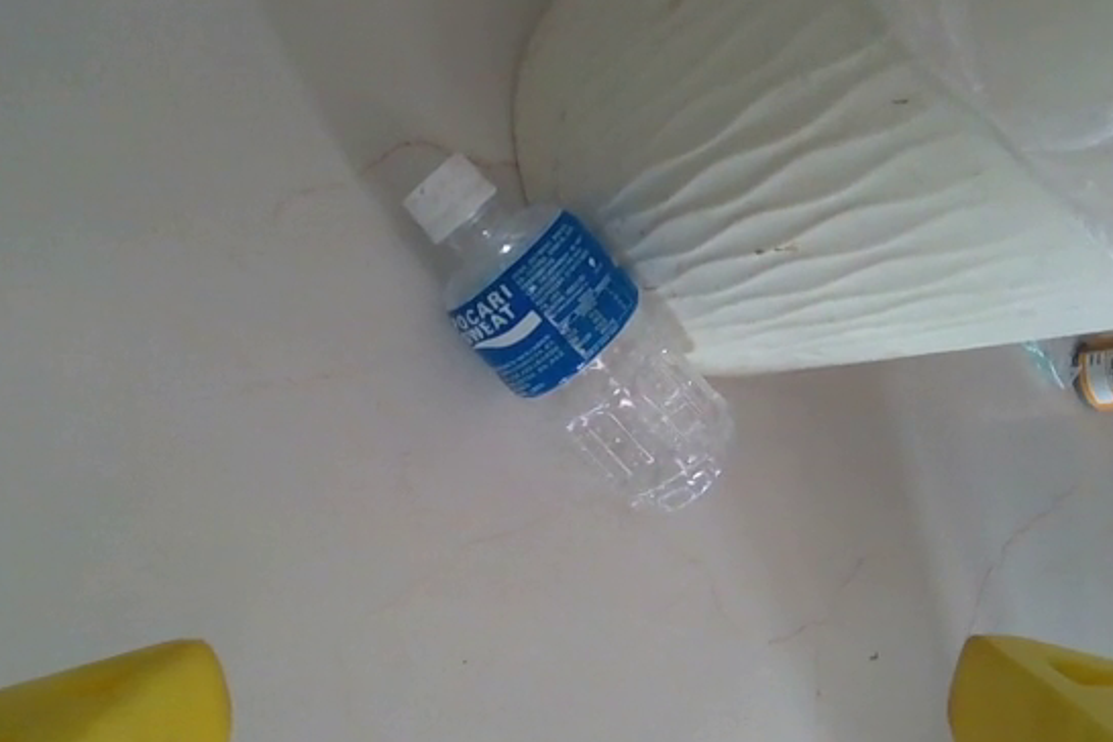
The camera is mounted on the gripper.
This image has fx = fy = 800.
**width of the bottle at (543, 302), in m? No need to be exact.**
0.06 m

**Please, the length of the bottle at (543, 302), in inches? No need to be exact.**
6 in

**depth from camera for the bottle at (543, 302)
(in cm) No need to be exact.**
29 cm

